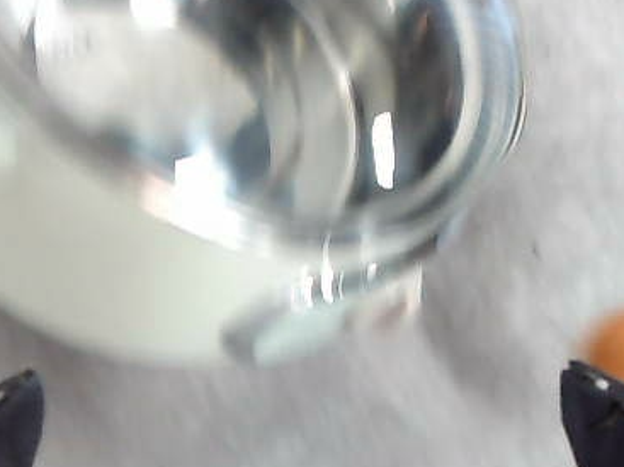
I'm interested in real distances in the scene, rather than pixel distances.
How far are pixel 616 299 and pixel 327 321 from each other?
1.013ft

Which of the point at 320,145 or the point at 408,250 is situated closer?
the point at 408,250

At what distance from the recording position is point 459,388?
0.426 m

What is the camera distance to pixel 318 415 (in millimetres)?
374

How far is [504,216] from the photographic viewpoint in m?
0.501

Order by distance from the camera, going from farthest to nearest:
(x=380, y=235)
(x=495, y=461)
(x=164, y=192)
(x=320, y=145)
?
(x=495, y=461) → (x=320, y=145) → (x=380, y=235) → (x=164, y=192)

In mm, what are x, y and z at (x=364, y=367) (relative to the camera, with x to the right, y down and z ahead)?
(27, 70, 399)

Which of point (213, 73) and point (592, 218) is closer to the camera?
point (213, 73)

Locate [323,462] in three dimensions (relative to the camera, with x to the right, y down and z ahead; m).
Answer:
(0.006, 0.109, 0.366)

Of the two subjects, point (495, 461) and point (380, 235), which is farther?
point (495, 461)

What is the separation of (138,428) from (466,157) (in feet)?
0.583

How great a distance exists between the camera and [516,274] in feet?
1.591

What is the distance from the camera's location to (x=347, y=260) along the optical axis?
258mm

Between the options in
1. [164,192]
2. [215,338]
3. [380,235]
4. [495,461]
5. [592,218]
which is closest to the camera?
[164,192]

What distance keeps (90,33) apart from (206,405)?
0.186 m

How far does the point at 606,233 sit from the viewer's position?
54.6 cm

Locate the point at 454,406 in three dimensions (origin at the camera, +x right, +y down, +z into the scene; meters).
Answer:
(0.077, 0.094, 0.419)

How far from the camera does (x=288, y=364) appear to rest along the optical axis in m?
0.378

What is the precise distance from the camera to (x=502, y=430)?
16.86 inches

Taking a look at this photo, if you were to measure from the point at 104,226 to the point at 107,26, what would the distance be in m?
0.187

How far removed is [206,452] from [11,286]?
4.61 inches

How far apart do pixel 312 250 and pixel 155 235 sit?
0.050m

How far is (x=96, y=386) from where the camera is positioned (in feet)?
1.073
